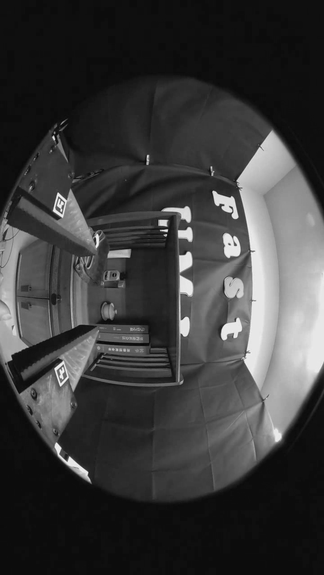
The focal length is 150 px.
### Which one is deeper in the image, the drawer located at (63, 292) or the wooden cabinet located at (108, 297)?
The more distant is the wooden cabinet.

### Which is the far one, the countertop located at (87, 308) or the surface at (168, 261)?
The surface at (168, 261) sits farther back.

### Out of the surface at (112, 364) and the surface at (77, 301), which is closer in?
The surface at (77, 301) is closer.

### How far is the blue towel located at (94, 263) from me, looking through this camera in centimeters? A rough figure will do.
Looks like 49 cm.

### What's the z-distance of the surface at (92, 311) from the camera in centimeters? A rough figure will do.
The depth is 59 cm.

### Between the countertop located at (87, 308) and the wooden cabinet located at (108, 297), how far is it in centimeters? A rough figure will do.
~24 cm

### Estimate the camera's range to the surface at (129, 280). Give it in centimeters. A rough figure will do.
78 cm or so.

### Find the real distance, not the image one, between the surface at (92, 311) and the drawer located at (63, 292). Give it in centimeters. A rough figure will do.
About 19 cm.

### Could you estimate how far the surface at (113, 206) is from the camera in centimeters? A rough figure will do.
110 cm, roughly.

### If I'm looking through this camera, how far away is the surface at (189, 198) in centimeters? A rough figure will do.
Estimated at 109 cm.

